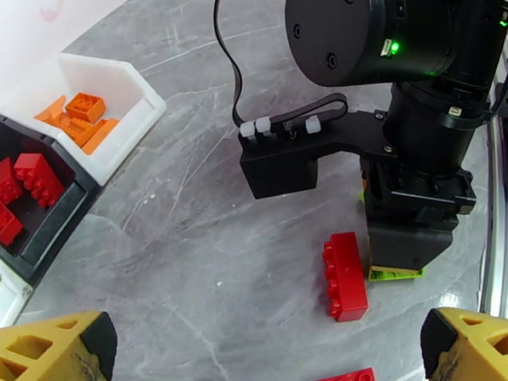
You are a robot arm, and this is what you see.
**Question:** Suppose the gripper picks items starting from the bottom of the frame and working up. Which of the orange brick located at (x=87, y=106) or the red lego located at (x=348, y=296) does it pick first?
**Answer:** the red lego

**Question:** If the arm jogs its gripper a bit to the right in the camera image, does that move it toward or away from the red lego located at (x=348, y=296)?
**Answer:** toward

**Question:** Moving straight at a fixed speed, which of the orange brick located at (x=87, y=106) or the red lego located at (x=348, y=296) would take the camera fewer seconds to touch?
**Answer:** the red lego

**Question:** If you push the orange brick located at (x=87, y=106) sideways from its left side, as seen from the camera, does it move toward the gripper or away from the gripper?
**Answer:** toward the gripper

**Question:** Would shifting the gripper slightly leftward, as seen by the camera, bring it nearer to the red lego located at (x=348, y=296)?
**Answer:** no

